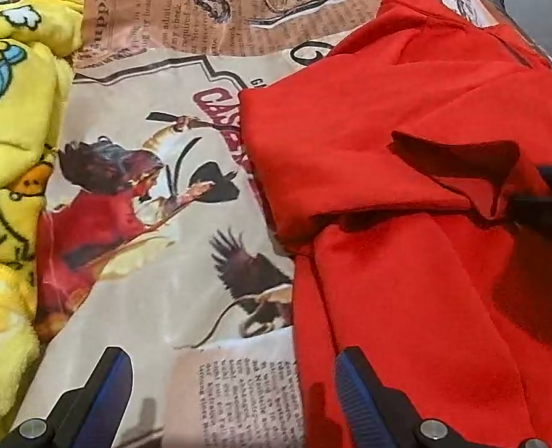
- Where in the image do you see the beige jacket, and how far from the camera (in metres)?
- I don't see any beige jacket in this image.
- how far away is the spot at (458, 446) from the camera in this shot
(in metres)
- The camera is 0.066m from the spot at (458, 446).
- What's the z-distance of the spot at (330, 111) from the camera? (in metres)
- That's 0.282m.
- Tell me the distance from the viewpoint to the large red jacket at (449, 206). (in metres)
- About 0.192m.
